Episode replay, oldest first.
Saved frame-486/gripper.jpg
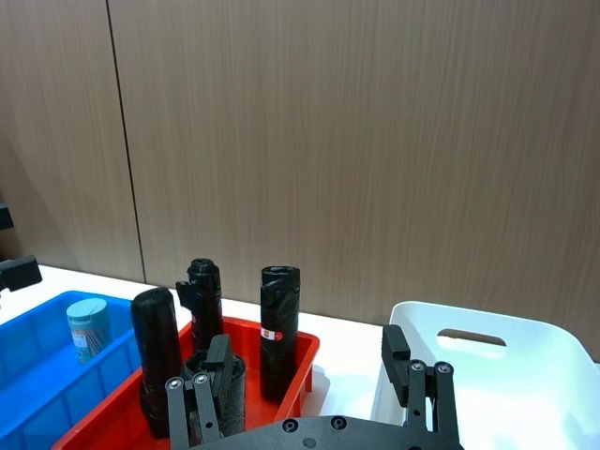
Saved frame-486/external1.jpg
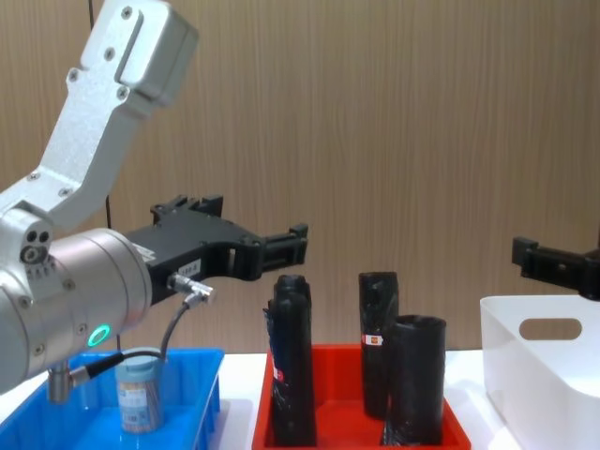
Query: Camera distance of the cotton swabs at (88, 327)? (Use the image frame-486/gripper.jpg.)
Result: That's 19.2 in.
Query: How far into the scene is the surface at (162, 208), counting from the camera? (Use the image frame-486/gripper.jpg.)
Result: Close to 27.1 in.
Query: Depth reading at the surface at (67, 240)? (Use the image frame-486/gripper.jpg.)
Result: Its depth is about 30.9 in.
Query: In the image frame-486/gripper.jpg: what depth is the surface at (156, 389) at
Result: Approximately 14.9 in.
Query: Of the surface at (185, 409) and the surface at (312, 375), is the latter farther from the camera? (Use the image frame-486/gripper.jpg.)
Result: yes
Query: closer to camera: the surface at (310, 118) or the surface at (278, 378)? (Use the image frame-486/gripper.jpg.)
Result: Closer: the surface at (278, 378)
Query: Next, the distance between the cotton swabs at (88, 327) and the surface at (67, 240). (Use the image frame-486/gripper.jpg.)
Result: About 15.0 in apart.
